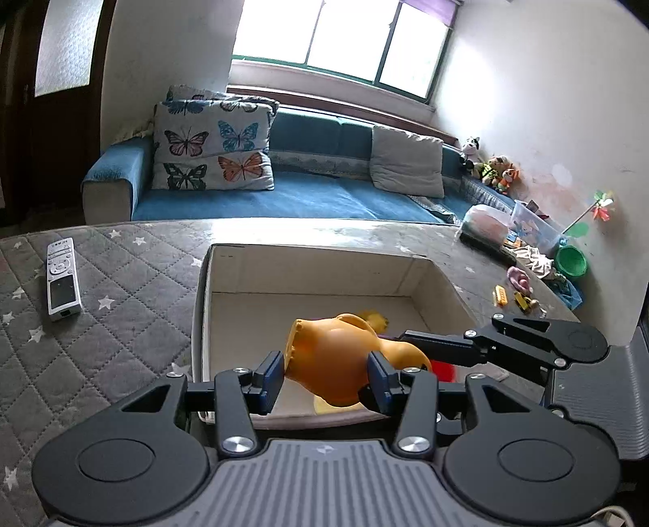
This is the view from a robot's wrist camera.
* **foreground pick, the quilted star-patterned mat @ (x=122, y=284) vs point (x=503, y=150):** The quilted star-patterned mat @ (x=122, y=284).
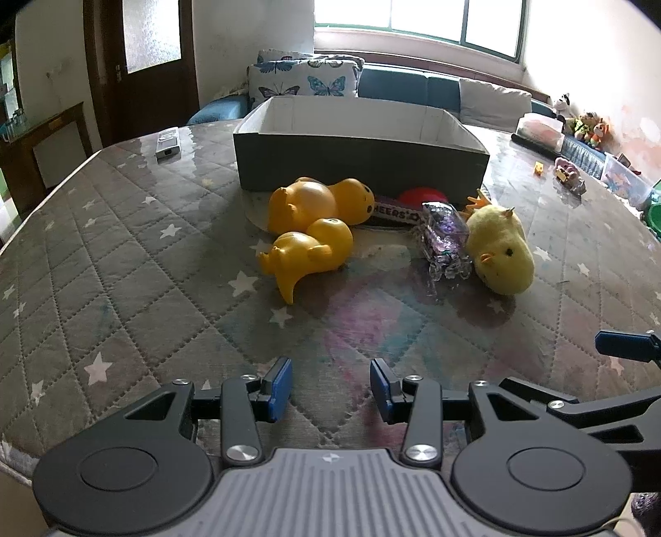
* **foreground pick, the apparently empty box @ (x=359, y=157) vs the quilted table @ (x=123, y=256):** The quilted table.
